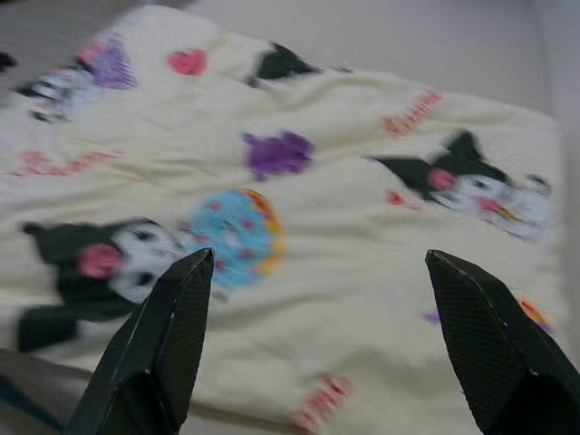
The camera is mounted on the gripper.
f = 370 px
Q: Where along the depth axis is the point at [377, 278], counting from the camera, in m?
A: 0.440 m
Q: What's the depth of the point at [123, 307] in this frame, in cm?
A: 40.1 cm
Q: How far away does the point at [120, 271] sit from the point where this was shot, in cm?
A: 41.6 cm
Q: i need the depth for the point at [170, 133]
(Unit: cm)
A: 57.5 cm
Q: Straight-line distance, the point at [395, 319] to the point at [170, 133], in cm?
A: 41.6 cm
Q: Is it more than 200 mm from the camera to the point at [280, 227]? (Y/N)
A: Y
